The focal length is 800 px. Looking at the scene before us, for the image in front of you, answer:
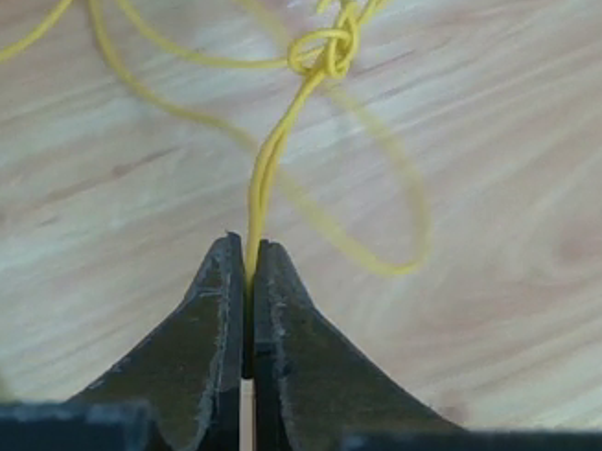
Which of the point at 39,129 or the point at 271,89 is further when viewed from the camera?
the point at 271,89

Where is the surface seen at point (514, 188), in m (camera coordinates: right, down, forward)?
(0.074, -0.013, 0.281)

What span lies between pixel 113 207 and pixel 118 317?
0.118ft

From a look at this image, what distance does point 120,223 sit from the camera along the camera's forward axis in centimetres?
23.4

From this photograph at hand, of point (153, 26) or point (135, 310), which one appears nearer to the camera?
point (153, 26)

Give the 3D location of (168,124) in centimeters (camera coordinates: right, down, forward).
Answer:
(-3.9, -3.0, 22.8)

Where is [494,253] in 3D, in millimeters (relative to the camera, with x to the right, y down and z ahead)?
(68, 9, 288)

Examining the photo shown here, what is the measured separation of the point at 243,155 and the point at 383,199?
0.052 meters

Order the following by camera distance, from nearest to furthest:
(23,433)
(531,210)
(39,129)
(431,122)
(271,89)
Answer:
1. (23,433)
2. (39,129)
3. (271,89)
4. (431,122)
5. (531,210)

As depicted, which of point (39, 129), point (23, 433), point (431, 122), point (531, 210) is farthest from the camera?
point (531, 210)

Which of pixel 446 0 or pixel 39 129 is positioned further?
pixel 446 0

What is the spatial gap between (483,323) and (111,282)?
137 millimetres

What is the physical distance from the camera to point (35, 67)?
209 mm

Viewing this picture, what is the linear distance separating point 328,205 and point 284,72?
0.046 meters

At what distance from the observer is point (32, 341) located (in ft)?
0.775

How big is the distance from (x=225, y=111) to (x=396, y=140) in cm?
5.9

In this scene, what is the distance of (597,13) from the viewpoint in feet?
0.881

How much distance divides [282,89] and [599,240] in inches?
5.59

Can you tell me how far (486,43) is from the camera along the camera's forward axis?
257 millimetres

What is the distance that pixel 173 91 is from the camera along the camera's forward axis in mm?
225

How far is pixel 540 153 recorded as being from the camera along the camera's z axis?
280 millimetres

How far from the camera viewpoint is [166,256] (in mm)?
243

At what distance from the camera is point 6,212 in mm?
220
